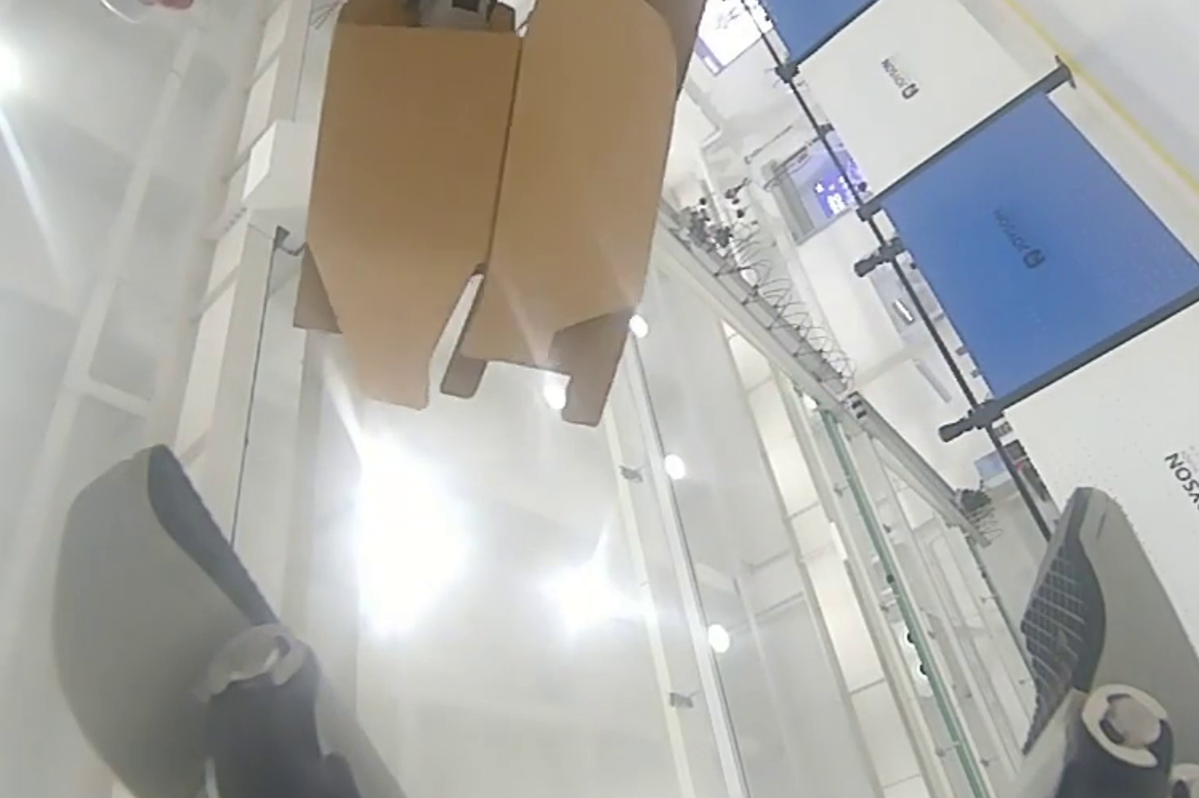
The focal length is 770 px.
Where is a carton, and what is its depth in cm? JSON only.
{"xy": [512, 157], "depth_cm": 27.7}
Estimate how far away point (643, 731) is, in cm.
490.7
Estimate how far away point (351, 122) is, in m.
0.280
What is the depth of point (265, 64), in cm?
651.5
